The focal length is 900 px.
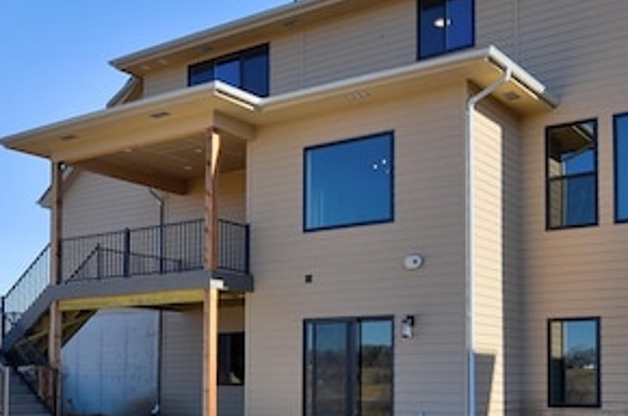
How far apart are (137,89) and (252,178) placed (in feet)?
19.1

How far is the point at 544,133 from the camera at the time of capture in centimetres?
1341

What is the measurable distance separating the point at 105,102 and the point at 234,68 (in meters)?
4.37

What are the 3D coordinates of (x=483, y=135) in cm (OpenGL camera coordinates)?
(241, 103, -1258)

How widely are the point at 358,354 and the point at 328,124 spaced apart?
353cm

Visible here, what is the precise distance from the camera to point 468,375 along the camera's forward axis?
11.9 m

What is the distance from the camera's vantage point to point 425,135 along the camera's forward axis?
1282 cm

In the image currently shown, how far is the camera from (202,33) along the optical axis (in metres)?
17.3

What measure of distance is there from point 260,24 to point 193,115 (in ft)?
9.61

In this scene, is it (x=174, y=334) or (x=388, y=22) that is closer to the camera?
(x=388, y=22)

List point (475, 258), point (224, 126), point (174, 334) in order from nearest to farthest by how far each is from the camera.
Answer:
1. point (475, 258)
2. point (224, 126)
3. point (174, 334)

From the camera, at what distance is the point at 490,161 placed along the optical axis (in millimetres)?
12718

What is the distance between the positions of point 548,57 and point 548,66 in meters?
0.13

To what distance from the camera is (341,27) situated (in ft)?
51.9

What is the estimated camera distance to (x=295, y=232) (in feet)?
46.5

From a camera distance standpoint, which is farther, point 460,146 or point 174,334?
point 174,334

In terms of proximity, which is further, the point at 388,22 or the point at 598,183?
the point at 388,22

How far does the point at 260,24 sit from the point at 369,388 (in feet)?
23.0

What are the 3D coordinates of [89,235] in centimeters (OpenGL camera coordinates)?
(-438, -51, -1829)

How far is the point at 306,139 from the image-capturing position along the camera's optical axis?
1427 cm

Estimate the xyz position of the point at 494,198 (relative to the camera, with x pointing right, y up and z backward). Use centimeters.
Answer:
(260, 14, -1281)

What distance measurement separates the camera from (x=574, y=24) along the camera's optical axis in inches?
518

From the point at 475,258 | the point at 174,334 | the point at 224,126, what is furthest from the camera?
the point at 174,334
